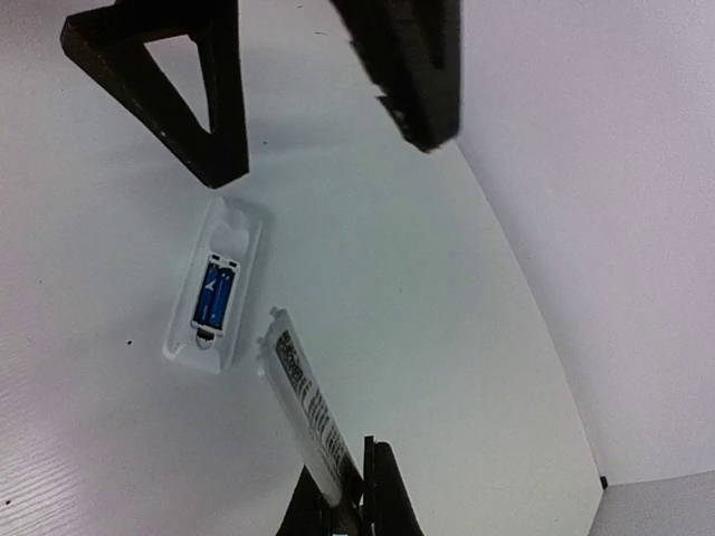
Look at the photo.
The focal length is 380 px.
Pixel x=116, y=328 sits 22.0 cm from the camera.
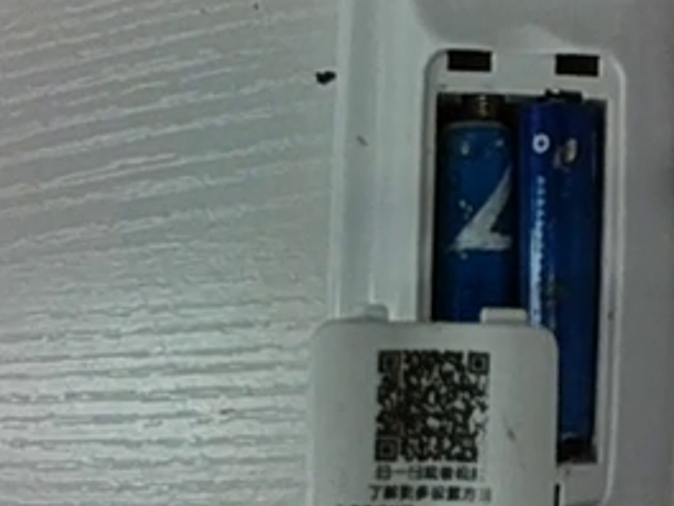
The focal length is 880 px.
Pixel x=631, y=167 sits 10.5 cm from the camera.
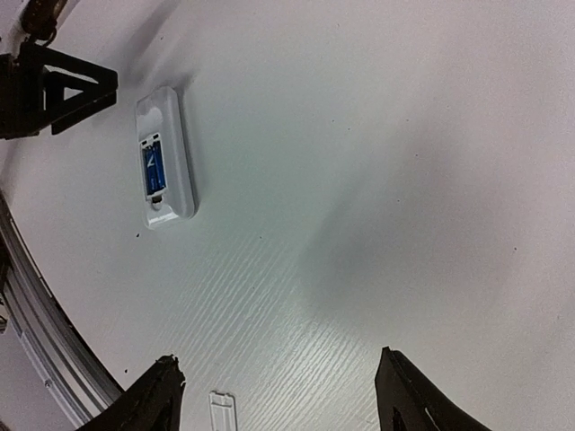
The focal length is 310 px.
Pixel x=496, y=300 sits 17.1 cm from the camera.
